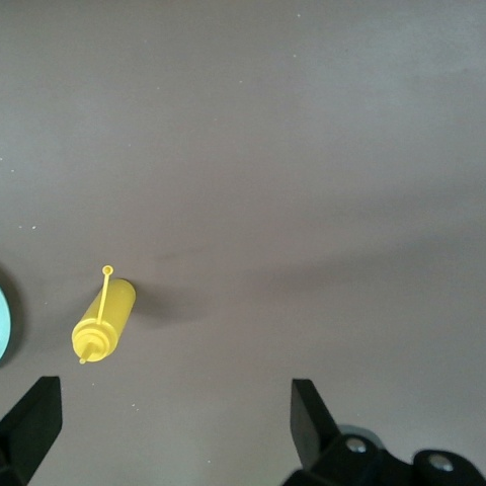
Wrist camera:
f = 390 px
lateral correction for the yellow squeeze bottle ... left
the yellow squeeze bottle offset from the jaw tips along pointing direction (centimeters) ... 22.6
